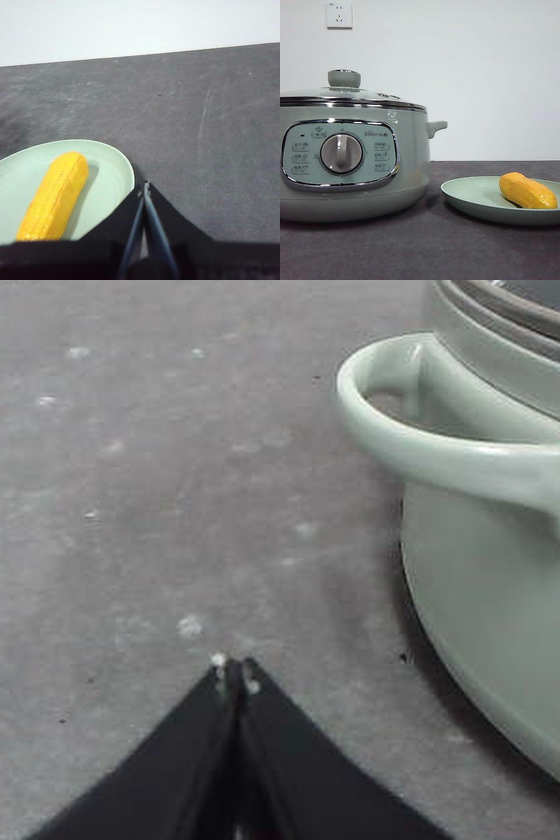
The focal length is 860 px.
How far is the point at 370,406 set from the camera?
0.207m

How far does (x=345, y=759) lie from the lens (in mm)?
99

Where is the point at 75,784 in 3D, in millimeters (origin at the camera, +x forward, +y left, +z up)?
(271, 64, -70)

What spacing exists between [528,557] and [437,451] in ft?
0.153

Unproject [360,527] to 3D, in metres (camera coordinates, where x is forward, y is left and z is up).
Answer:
(0.372, -0.035, 0.014)

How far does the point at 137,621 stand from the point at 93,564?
0.045 metres

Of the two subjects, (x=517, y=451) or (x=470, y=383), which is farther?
(x=470, y=383)

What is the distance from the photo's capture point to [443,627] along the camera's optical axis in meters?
0.265

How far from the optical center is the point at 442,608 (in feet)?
0.863

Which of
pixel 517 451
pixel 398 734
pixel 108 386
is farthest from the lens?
pixel 108 386

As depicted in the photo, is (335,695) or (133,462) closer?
(335,695)

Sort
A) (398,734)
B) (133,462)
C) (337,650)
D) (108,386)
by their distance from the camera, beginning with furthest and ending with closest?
(108,386) > (133,462) > (337,650) > (398,734)

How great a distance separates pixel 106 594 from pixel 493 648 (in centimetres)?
16.6

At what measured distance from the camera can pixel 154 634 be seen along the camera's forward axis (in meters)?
0.324

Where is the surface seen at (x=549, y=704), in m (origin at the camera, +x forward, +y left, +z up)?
(0.229, -0.069, -0.037)

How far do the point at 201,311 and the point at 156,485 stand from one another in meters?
0.231

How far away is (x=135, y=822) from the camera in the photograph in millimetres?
85

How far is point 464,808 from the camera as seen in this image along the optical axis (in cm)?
25.6

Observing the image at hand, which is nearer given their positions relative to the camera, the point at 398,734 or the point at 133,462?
the point at 398,734

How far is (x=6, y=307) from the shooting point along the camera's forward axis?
24.78 inches

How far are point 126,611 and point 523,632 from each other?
16.5cm

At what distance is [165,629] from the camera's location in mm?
326

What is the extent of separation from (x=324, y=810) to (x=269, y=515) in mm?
300
